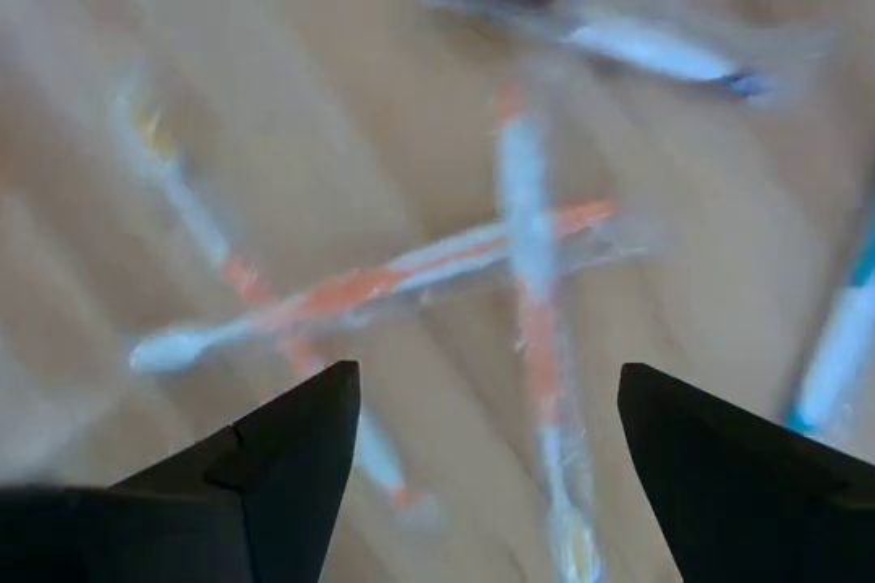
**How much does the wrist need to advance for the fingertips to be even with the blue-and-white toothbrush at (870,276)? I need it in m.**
Roughly 0.068 m.

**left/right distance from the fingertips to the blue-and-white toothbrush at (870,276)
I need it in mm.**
Probably 132 mm to the right.

